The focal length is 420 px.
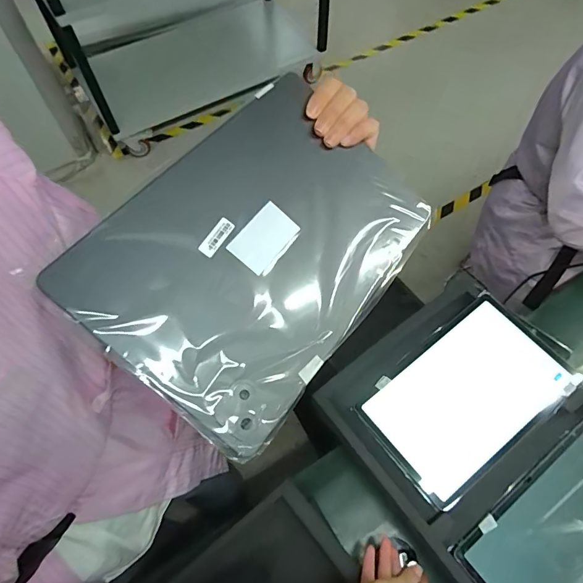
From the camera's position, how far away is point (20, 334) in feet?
0.752

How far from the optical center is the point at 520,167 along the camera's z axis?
3.057 feet

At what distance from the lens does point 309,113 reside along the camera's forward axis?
344 mm

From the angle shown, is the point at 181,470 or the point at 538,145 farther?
the point at 538,145

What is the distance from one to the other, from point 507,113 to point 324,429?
154.2 cm

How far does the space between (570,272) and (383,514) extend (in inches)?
27.65

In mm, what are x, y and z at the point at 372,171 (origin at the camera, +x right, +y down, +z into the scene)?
(68, -99, 355)

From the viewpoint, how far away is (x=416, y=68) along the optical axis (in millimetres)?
2024

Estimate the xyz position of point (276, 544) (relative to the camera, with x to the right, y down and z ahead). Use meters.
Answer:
(-0.018, 0.302, 0.481)

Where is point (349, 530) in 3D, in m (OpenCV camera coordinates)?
(0.076, 0.311, 0.525)

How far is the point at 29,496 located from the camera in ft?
0.836

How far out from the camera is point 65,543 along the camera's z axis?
34.1cm

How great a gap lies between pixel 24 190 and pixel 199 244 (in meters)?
0.099

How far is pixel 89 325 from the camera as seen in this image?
0.248 meters

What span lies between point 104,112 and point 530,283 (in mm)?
1693

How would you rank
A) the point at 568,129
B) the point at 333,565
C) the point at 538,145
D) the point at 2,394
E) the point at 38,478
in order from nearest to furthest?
the point at 2,394
the point at 38,478
the point at 333,565
the point at 568,129
the point at 538,145

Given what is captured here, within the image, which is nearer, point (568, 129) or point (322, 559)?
point (322, 559)

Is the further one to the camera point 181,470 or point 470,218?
point 470,218

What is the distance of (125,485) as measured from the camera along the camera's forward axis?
1.268ft

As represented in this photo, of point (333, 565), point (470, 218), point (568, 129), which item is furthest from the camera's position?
point (470, 218)

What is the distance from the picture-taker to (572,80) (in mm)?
722

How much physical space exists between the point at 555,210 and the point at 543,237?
0.200 metres

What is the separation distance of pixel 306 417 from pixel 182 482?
873mm
